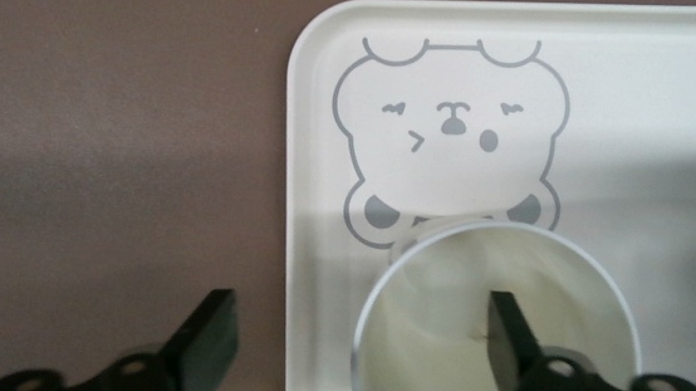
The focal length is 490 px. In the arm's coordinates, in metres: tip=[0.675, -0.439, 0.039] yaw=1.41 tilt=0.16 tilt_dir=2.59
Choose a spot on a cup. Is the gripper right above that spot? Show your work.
Cup: pixel (422, 381)
Going straight down, the gripper lands at: (361, 322)
Offset right in the image ≈ 0.024 m
Offset up in the image ≈ -0.034 m
Image right, in the arm's axes = (cos(yaw), sin(yaw)) = (cos(1.41), sin(1.41)) = (0.160, 0.987)
Image up, in the arm's axes = (-sin(yaw), cos(yaw)) = (-0.987, 0.160)
Move = offset right · image right + offset up · image up = 0.024 · (0.160, 0.987) + (-0.034) · (-0.987, 0.160) = (0.037, 0.018) m
Goal = tip + move = (0.675, -0.439) + (0.037, 0.018) = (0.712, -0.421) m
Length of the move = √(0.037² + 0.018²) = 0.041 m
Lined up (within 0.02 m)? 0.041 ≥ 0.02, so no
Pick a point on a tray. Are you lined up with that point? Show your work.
Tray: pixel (621, 127)
Going straight down, the gripper lands at: (361, 322)
Offset right in the image ≈ 0.116 m
Offset up in the image ≈ 0.068 m
Image right, in the arm's axes = (cos(yaw), sin(yaw)) = (cos(1.41), sin(1.41)) = (0.160, 0.987)
Image up, in the arm's axes = (-sin(yaw), cos(yaw)) = (-0.987, 0.160)
Move = offset right · image right + offset up · image up = 0.116 · (0.160, 0.987) + 0.068 · (-0.987, 0.160) = (-0.049, 0.125) m
Goal = tip + move = (0.675, -0.439) + (-0.049, 0.125) = (0.626, -0.314) m
Length of the move = √((-0.049)² + 0.125²) = 0.134 m
Lined up (within 0.02 m)? 0.134 ≥ 0.02, so no
